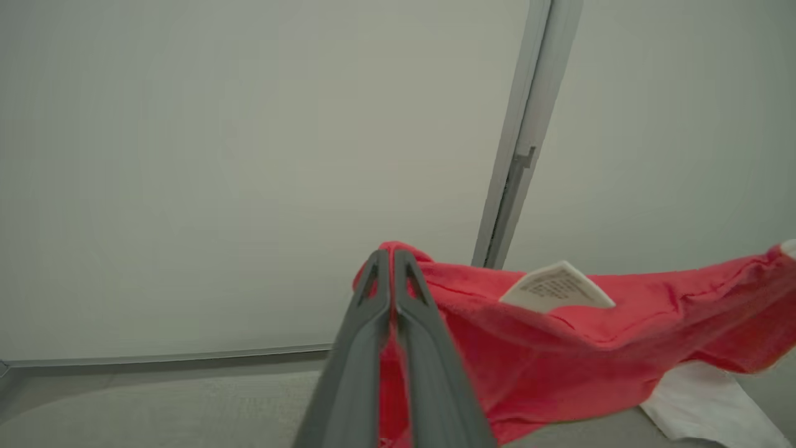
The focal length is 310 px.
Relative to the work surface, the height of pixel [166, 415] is 0.0 cm.
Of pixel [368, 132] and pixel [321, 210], pixel [321, 210] is lower.
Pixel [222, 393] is 0.0 cm above the work surface.
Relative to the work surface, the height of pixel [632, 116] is 18.4 cm.
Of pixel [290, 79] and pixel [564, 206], pixel [290, 79] is higher.
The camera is 24.3 cm above the work surface.
